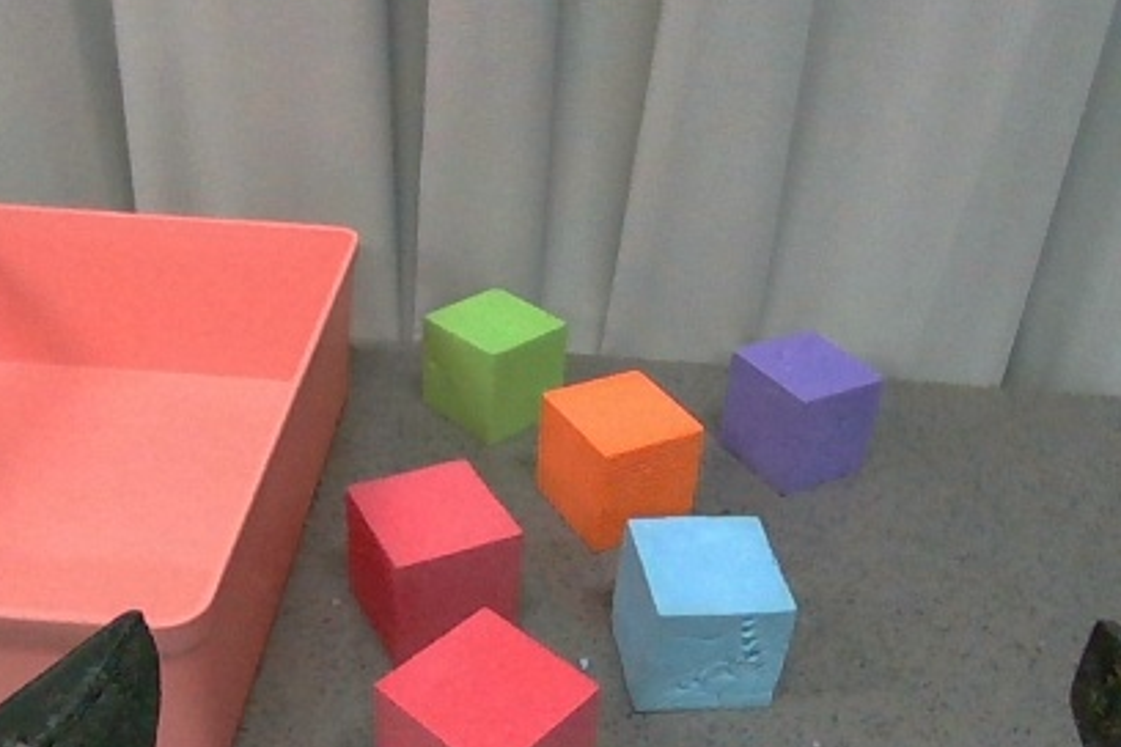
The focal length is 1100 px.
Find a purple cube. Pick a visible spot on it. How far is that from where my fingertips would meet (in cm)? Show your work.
Where the fingertips would meet: at (618, 654), depth ≈ 10.2 cm
Purple cube: at (798, 413), depth ≈ 57.5 cm
Forward = object depth - fingertip depth = 57.5 - 10.2 = 47.3 cm
Right of the fingertips ≈ 14.2 cm
Down from the fingertips ≈ -4.1 cm
Distance = √(forward² + right² + down²) = √(47.3² + 14.2² + (-4.1)²) = 49.6 cm
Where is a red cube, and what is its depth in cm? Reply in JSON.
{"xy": [487, 726], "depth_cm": 37.6}
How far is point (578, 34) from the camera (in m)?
0.630
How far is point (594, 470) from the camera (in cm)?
52.8
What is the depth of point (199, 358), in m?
0.666
